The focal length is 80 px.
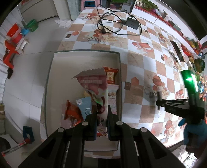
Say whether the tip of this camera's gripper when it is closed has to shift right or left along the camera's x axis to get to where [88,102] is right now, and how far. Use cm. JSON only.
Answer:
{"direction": "left", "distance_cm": 3.4}

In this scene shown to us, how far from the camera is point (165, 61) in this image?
10.73 inches

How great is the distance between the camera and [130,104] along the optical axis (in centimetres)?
22.9

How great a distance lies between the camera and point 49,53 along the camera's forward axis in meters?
0.824

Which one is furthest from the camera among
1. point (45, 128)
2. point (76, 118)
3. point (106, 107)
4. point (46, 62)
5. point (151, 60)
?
point (46, 62)

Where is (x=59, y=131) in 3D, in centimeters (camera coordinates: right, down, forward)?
(-4.0, 4.1, 6.1)

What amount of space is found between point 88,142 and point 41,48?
51.58 inches

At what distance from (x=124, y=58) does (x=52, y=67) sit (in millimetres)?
238

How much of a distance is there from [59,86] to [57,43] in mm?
1009

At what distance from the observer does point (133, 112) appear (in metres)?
0.226

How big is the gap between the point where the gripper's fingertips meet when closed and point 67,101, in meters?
0.090

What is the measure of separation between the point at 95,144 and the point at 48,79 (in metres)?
0.236

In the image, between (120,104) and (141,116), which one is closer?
(120,104)

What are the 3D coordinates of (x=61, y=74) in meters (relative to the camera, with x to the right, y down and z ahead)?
(-0.124, -0.041, 0.224)

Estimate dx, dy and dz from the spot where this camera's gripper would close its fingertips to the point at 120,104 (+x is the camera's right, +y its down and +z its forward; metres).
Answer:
(0.048, 0.008, 0.063)

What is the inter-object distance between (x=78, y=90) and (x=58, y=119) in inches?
4.36

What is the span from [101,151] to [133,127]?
121 millimetres

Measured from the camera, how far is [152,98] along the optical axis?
0.238 m

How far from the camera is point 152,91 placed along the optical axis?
0.242 m

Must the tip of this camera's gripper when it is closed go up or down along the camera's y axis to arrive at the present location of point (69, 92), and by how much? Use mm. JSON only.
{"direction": "up", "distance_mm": 23}

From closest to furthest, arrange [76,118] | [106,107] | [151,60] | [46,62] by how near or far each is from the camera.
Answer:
[106,107], [76,118], [151,60], [46,62]

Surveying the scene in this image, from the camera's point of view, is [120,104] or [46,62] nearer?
[120,104]

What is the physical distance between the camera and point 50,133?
0.182 metres

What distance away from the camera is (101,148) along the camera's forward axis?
175mm

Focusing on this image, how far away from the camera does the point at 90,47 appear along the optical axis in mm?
250

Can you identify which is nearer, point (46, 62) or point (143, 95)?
point (143, 95)

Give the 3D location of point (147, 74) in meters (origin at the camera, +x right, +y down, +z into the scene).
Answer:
(0.163, -0.050, 0.251)
